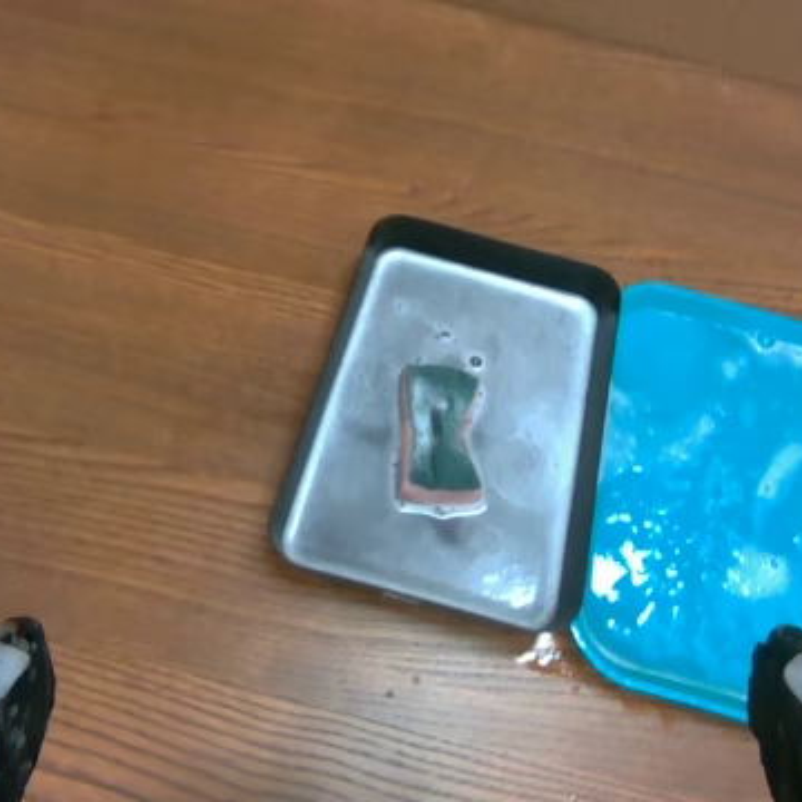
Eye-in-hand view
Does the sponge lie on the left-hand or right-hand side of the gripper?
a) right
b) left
a
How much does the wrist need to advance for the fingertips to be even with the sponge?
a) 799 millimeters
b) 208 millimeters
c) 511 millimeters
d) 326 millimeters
d
